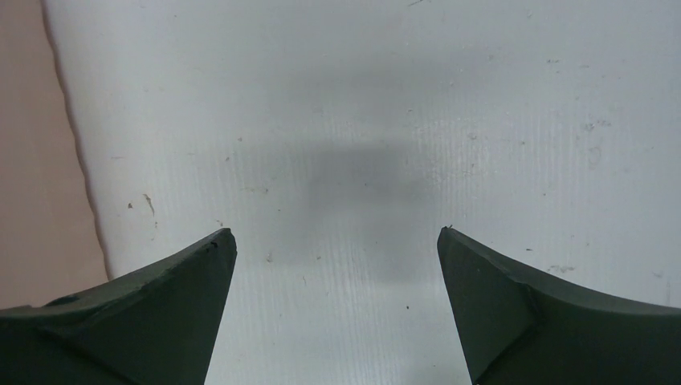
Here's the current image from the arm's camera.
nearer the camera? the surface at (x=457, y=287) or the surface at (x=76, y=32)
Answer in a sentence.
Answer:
Of the surface at (x=457, y=287) and the surface at (x=76, y=32), nearest the camera position is the surface at (x=457, y=287).
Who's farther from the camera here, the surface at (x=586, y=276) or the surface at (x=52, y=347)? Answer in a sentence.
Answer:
Of the two, the surface at (x=586, y=276) and the surface at (x=52, y=347), the farther is the surface at (x=586, y=276).
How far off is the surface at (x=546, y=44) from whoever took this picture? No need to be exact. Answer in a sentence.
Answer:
In this image, the depth of the surface at (x=546, y=44) is roughly 21 centimeters.
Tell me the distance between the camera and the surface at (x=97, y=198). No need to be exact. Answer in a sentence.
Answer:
Judging by eye, the surface at (x=97, y=198) is 26 centimeters from the camera.
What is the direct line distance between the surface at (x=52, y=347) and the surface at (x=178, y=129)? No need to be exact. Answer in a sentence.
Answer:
Between the surface at (x=52, y=347) and the surface at (x=178, y=129), the distance is 21 centimeters.
